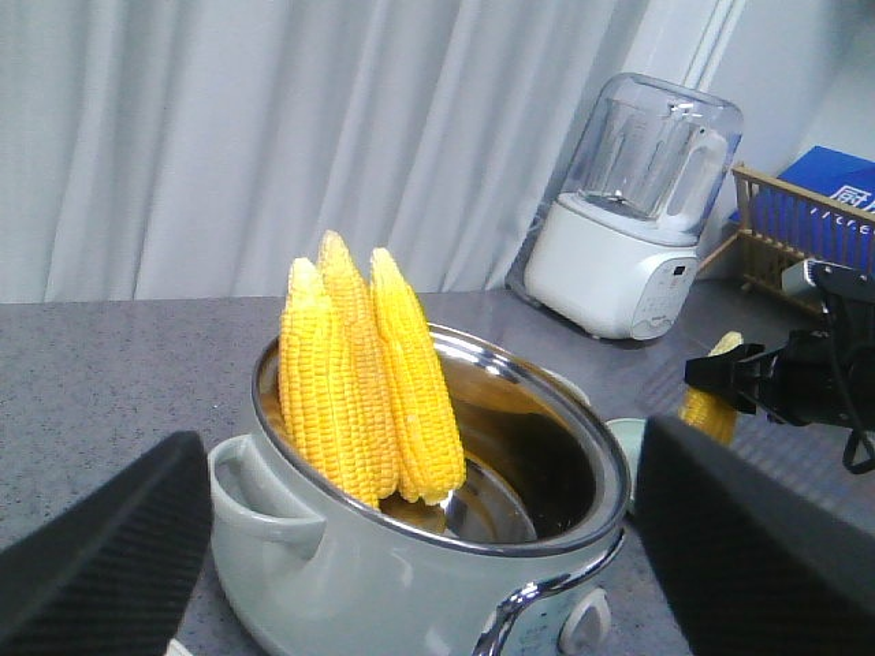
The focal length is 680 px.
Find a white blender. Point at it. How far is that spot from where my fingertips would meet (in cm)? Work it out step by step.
Where the fingertips would meet: at (421, 469), depth ~ 12.0 cm
White blender: at (611, 265), depth ~ 92.8 cm
Ahead = object depth - fingertip depth = 92.8 - 12.0 = 80.8 cm
Right of the fingertips ~ 26.0 cm
Down from the fingertips ~ -7.7 cm
Straight-line distance = sqrt(ahead**2 + right**2 + down**2) = sqrt(80.8**2 + 26.0**2 + (-7.7)**2) = 85.2 cm
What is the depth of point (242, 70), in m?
0.654
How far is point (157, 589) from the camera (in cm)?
9.9
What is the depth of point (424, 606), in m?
0.315
